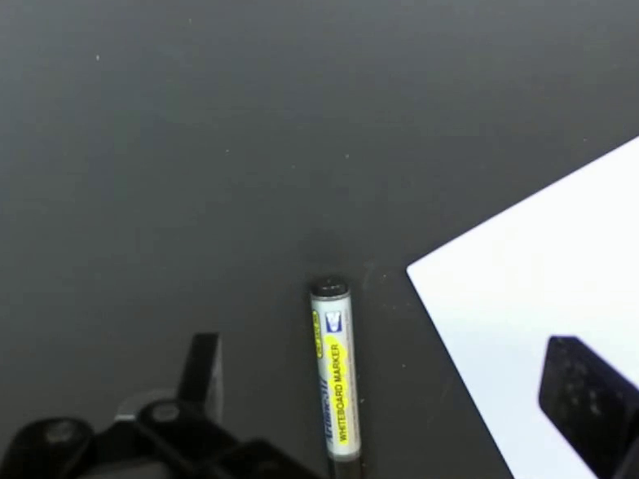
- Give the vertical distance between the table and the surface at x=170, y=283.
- It's 0.00 metres up.
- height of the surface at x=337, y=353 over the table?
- It's 0.02 metres up.
